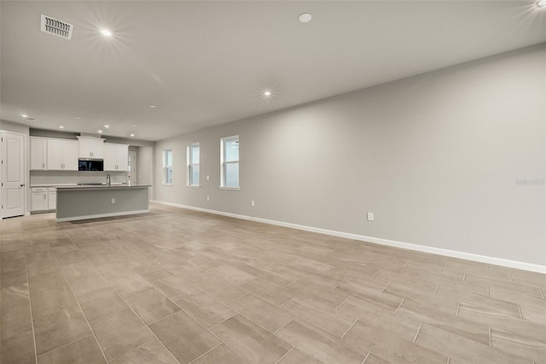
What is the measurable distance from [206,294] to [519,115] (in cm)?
413

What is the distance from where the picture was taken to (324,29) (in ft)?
7.73

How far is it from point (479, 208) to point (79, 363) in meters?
4.23

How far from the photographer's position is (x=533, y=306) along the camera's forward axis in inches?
75.9

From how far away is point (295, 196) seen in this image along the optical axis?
16.0 feet

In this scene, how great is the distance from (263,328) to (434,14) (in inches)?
125

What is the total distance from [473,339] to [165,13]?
3645 millimetres

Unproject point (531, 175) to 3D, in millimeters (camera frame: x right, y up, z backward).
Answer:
(3078, 76, -2639)

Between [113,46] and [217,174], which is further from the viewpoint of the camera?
[217,174]

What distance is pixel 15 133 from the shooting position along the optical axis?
5977 mm

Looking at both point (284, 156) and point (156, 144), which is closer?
point (284, 156)

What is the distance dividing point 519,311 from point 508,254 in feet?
4.12

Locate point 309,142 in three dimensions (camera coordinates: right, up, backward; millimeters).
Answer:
(760, 832, -4652)

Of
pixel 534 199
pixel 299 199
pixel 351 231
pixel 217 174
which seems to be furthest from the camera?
pixel 217 174

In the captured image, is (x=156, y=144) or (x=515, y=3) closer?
(x=515, y=3)

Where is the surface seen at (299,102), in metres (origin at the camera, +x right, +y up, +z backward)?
(0.55, 1.67, -4.65)

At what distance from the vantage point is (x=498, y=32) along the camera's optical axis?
7.87ft

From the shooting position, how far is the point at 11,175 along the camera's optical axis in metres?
5.85

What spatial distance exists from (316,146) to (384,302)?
123 inches

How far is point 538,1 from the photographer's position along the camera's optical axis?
6.59ft

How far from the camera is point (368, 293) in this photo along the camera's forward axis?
2119mm

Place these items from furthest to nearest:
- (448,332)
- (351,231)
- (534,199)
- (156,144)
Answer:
(156,144) → (351,231) → (534,199) → (448,332)

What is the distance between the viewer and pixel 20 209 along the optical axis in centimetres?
611
